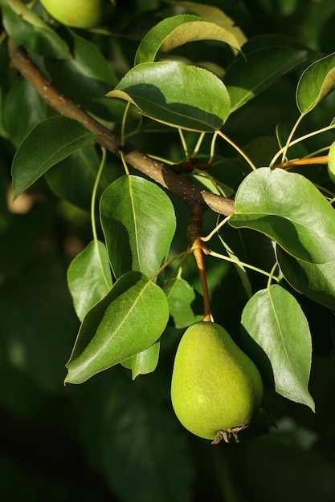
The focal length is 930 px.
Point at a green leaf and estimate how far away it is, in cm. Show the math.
Pixel: (281, 341)
Opposite edges: (263, 289), (313, 410)
Apparent size = sqrt((313 - 263)^2 + (410 - 289)^2) = 131 px
True size: about 7.0 cm
Depth = focal length * true size / apparent size = 930 * 7.0 / 131 = 49.7 cm
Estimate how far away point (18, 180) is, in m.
0.514
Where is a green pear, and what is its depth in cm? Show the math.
Pixel: (214, 383)
Opposite edges: (202, 321), (227, 441)
Apparent size = sqrt((227 - 202)^2 + (441 - 321)^2) = 123 px
True size: about 6.4 cm
Depth = focal length * true size / apparent size = 930 * 6.4 / 123 = 48.4 cm
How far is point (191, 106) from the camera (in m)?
0.521
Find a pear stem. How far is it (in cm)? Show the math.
Pixel: (199, 253)
Opposite edges: (194, 204), (207, 321)
Apparent size = sqrt((207 - 194)^2 + (321 - 204)^2) = 118 px
True size: about 6.7 cm
Depth = focal length * true size / apparent size = 930 * 6.7 / 118 = 52.8 cm
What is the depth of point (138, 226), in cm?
52.4
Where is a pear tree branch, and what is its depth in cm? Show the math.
Pixel: (114, 140)
Opposite edges: (8, 47), (230, 214)
Apparent size = sqrt((230 - 8)^2 + (214 - 47)^2) = 278 px
True size: about 17.4 cm
Depth = focal length * true size / apparent size = 930 * 17.4 / 278 = 58.2 cm
